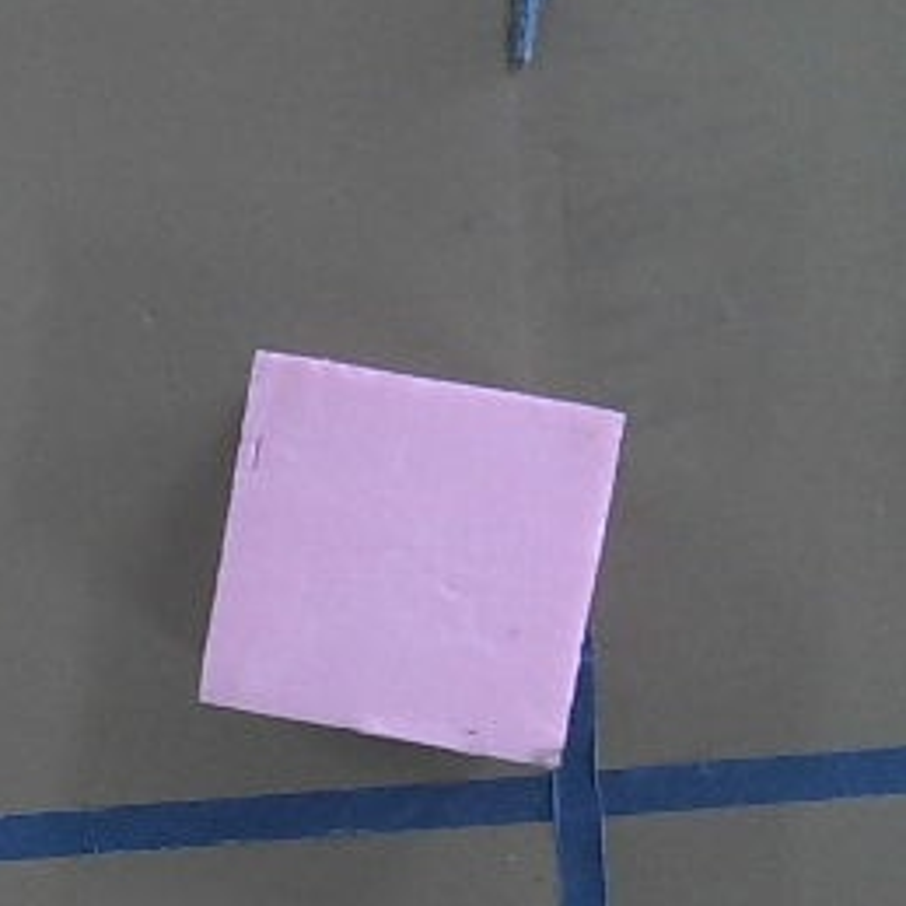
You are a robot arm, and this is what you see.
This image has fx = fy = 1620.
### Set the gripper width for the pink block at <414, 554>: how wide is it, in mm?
62 mm

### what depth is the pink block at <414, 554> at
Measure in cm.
26.9 cm

